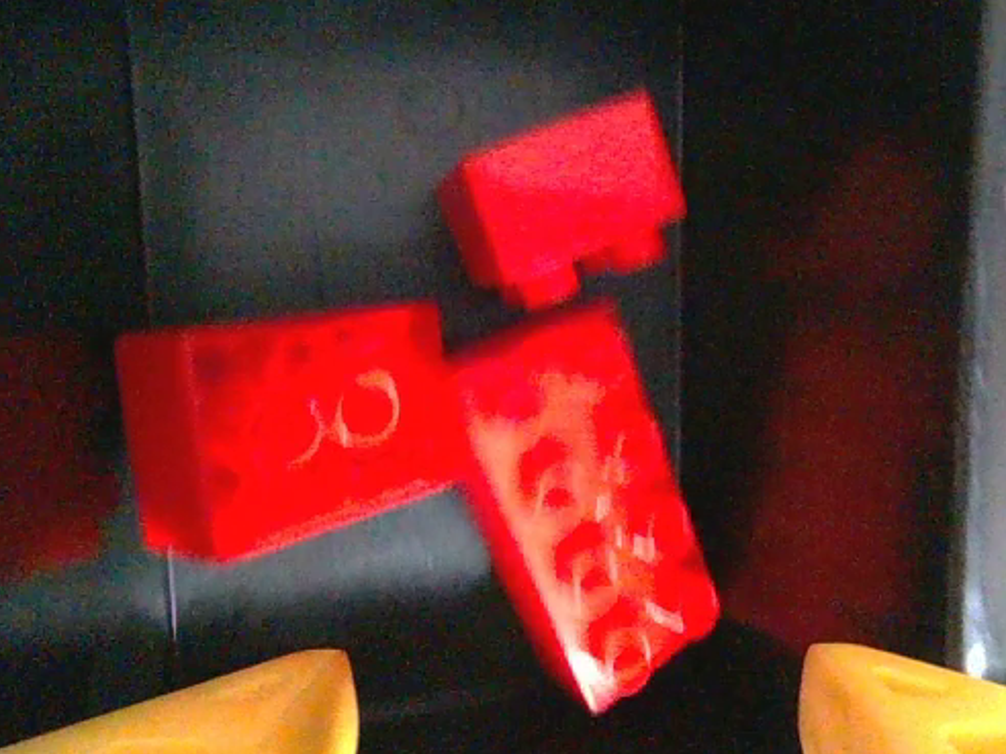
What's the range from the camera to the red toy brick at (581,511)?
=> It's about 13.2 cm away.
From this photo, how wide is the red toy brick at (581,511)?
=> The red toy brick at (581,511): about 3.3 cm.
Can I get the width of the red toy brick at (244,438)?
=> Roughly 3.3 cm.
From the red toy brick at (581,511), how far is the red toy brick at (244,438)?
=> Somewhere around 5.4 cm.
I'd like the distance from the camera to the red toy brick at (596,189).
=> Depth: 12.1 cm.
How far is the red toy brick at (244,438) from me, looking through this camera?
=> Its depth is about 11.3 cm.
